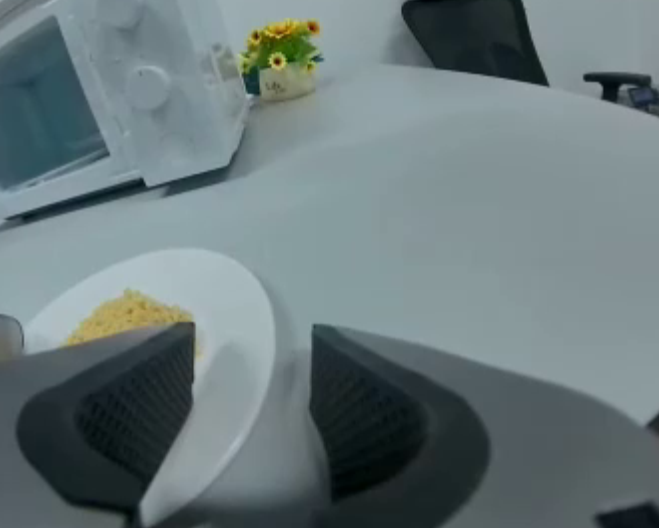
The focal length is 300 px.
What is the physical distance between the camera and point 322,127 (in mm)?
370

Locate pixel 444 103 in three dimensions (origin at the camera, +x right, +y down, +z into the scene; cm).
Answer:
(15.8, -19.6, 35.6)

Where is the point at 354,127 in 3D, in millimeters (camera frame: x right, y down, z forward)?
(36, -163, 346)

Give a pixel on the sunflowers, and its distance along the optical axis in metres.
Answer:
[284,51], 0.510 metres

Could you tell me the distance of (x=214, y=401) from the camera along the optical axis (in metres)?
0.11

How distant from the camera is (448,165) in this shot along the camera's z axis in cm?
23.3

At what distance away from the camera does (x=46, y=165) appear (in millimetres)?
417

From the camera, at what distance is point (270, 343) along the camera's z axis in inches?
4.83

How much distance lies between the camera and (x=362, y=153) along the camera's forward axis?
0.28m

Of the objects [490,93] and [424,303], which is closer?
[424,303]

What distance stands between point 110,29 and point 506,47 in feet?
4.41

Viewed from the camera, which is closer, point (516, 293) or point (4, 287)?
point (516, 293)

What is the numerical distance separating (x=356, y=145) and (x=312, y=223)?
13.8cm

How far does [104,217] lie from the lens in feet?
0.89

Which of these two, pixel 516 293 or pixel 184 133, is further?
pixel 184 133

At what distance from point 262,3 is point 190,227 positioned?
3.772ft

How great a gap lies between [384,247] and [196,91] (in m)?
0.21

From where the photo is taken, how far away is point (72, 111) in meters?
0.42
